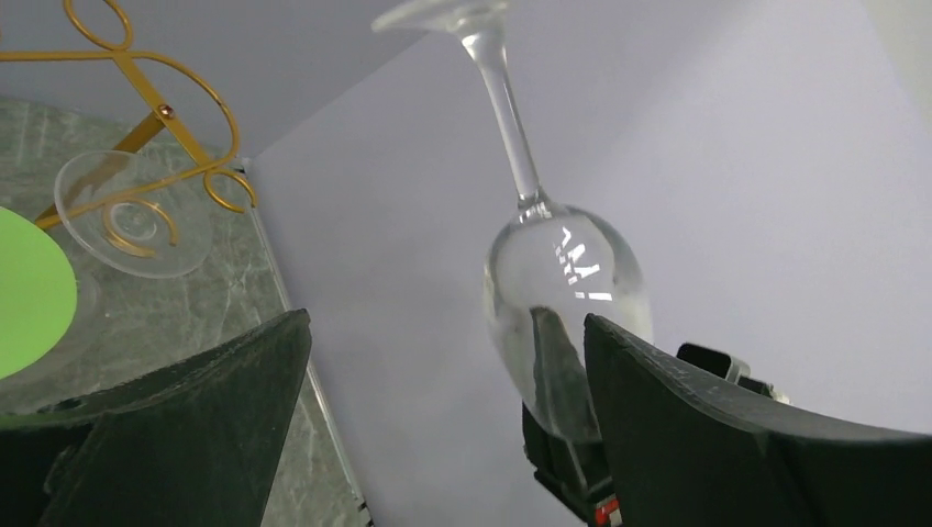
The lateral shift required before the jaws line up with the gold rack @ <159, 120> is 17.7 centimeters to the left.
The approach-axis offset between the TCP and the gold rack @ <159, 120> is 16.1 centimeters.
